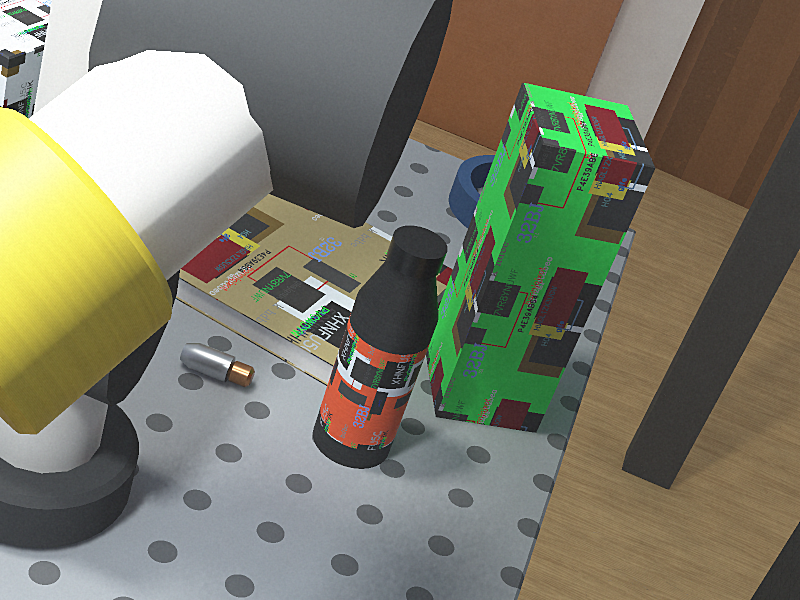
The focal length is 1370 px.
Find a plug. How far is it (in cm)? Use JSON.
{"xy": [216, 364], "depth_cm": 80.4}
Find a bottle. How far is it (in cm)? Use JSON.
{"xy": [382, 352], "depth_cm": 73.7}
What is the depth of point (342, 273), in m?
0.909
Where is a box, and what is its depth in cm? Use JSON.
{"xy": [535, 256], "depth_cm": 77.5}
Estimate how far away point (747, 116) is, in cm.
315.4
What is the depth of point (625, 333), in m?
2.677
